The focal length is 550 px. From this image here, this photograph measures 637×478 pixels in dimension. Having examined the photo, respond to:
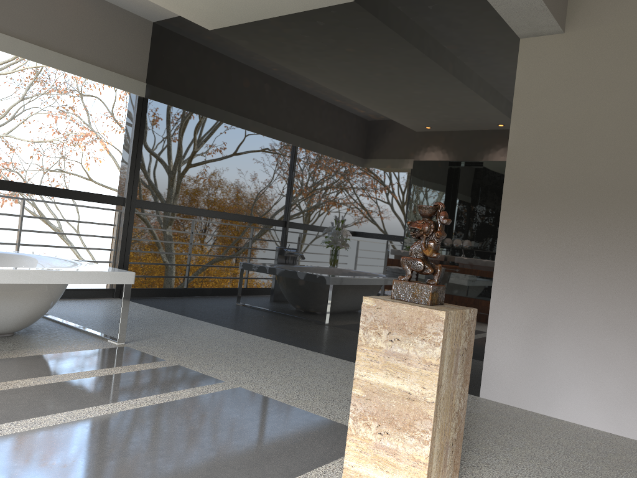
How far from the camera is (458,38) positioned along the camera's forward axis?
150 inches

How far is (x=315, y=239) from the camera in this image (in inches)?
174

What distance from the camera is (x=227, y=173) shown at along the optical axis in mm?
5081

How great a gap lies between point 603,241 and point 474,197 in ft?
2.70

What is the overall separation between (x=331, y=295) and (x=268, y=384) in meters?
1.17

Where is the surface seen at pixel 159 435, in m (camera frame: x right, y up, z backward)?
(-0.66, -0.84, -2.29)

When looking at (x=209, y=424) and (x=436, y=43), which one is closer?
(x=209, y=424)

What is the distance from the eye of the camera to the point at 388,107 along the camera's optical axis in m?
4.10

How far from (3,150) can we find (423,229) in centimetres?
605

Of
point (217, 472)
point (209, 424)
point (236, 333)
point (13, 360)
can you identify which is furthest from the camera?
point (236, 333)

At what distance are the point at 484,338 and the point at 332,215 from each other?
1486 mm

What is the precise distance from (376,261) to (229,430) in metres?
1.93

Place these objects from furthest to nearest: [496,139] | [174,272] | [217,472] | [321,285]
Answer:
[174,272] → [321,285] → [496,139] → [217,472]

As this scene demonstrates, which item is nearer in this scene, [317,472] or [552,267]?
[317,472]

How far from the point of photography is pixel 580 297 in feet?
10.6

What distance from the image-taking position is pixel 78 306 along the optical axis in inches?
202

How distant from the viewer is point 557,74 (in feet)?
11.1

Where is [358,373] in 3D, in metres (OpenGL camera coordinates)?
(0.14, -0.51, -2.01)

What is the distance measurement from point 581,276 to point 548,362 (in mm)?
548

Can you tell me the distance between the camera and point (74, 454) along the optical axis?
2023mm

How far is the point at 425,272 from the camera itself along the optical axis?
80.0 inches

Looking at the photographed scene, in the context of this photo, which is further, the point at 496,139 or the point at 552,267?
the point at 496,139

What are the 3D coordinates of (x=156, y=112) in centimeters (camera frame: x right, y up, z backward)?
(-170, 127, -580)
